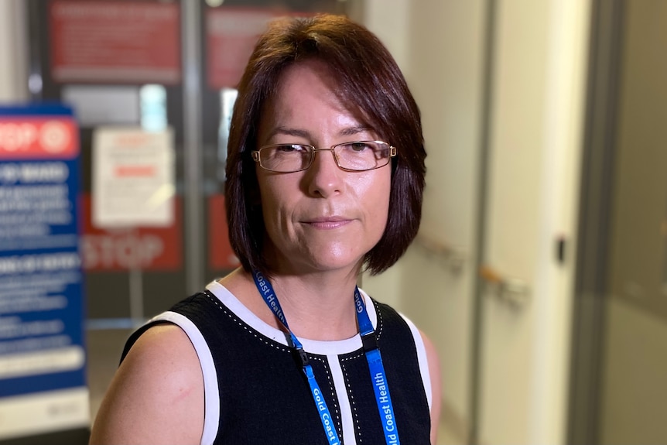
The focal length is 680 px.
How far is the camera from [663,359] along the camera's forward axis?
241 centimetres

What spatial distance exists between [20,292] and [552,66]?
7.86 ft

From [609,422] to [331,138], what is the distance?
2.28 meters

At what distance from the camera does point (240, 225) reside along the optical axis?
112 centimetres

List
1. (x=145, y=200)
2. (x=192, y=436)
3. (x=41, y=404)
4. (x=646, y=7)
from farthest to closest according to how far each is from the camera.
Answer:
1. (x=145, y=200)
2. (x=41, y=404)
3. (x=646, y=7)
4. (x=192, y=436)

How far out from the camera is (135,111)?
4.15 metres

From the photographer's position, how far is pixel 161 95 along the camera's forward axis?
418 cm

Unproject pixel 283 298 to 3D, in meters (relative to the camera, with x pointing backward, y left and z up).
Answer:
(-1.10, 0.08, -0.12)

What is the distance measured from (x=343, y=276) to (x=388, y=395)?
0.67 feet

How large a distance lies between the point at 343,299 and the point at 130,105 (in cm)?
337

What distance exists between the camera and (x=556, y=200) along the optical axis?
277 centimetres

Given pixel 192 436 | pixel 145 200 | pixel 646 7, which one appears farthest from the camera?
pixel 145 200

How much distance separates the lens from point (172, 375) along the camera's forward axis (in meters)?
0.89

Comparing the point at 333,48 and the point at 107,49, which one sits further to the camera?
the point at 107,49

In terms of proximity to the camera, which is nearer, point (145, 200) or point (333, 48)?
point (333, 48)

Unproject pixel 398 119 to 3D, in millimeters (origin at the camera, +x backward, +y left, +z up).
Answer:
(-1043, -100, 158)

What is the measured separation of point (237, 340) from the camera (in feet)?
3.26

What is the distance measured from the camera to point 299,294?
1098 millimetres

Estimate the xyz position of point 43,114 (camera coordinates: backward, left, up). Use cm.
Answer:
(-290, 124, 46)

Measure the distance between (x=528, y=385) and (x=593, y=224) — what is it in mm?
738

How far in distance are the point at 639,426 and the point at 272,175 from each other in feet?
7.03

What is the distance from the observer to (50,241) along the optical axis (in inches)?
115

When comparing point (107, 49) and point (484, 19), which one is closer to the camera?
point (484, 19)
